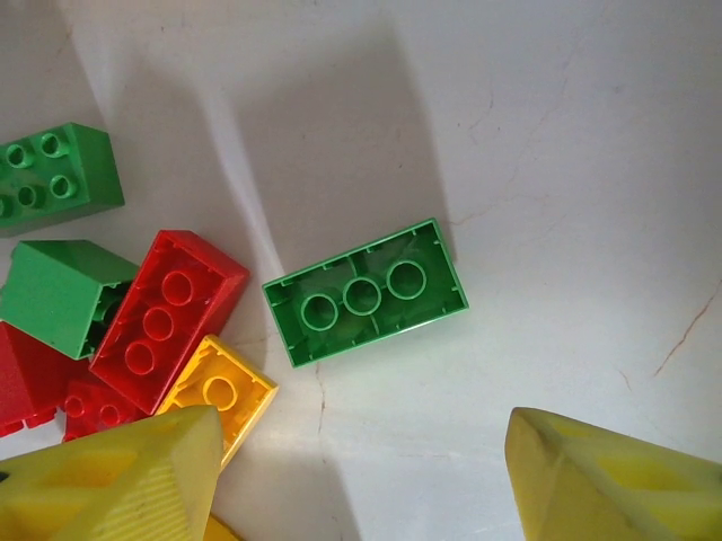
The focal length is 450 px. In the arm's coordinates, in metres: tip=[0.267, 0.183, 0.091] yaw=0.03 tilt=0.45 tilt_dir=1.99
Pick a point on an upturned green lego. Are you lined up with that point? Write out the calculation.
Upturned green lego: pixel (364, 291)
Where the gripper would land: (400, 347)
Offset right in the picture ~ -0.011 m
Offset up in the picture ~ 0.023 m
Picture right, in the arm's axes = (cos(yaw), sin(yaw)) = (cos(0.03), sin(0.03)) = (1.000, 0.030)
Picture up, in the arm's axes = (-sin(yaw), cos(yaw)) = (-0.030, 1.000)
Move = offset right * picture right + offset up * picture up = -0.011 * (1.000, 0.030) + 0.023 * (-0.030, 1.000) = (-0.012, 0.023) m
Target = tip + move = (0.267, 0.183) + (-0.012, 0.023) = (0.255, 0.206) m
Distance to move = sqrt((-0.012)**2 + 0.023**2) = 0.026 m
Lined up (within 0.02 m)? 0.026 >= 0.02, so no
